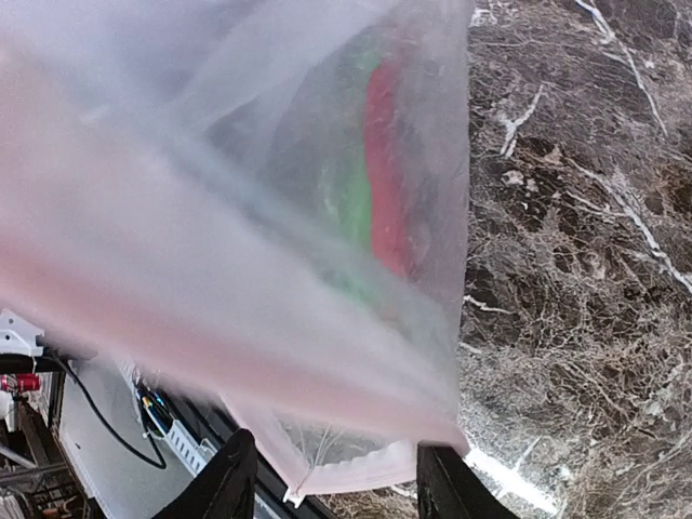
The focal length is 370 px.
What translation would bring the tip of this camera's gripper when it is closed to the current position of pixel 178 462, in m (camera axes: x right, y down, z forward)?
(-0.204, 0.209, 0.308)

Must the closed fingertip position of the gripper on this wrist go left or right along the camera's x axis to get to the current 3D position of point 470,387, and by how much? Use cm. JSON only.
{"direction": "right", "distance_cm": 9.9}

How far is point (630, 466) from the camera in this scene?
7.10 inches

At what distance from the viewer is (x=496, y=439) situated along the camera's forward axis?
23.5 centimetres

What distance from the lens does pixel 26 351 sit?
1.006 ft

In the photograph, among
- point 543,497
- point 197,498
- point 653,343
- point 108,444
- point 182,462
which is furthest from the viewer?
point 108,444

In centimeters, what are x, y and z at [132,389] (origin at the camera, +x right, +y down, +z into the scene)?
(-29.6, 18.8, 46.1)

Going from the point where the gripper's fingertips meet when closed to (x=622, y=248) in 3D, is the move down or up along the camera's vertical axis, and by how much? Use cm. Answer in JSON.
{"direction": "up", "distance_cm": 6.0}

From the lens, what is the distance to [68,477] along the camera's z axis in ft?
7.051

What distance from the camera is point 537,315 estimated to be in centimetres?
23.2

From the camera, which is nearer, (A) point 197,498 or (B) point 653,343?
(A) point 197,498

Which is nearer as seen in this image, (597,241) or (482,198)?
(597,241)

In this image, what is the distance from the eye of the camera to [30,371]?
20.77 inches

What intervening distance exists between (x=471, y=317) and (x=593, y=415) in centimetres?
12.0

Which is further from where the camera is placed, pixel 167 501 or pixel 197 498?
pixel 167 501

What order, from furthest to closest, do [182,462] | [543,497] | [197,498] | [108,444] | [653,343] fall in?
[108,444], [182,462], [543,497], [653,343], [197,498]

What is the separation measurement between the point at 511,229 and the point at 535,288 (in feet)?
0.149

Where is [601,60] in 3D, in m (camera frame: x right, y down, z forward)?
(0.212, -0.159, 0.212)

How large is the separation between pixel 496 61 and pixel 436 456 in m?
0.299

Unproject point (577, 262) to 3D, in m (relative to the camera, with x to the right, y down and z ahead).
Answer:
(0.169, 0.001, 0.221)

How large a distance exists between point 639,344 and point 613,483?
4.21 inches

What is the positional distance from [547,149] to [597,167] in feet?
0.132

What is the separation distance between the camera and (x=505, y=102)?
0.829 feet

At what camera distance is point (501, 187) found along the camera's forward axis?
25.3 cm

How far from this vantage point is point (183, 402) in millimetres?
403

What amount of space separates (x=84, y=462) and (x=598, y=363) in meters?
0.854

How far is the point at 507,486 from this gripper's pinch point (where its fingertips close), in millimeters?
221
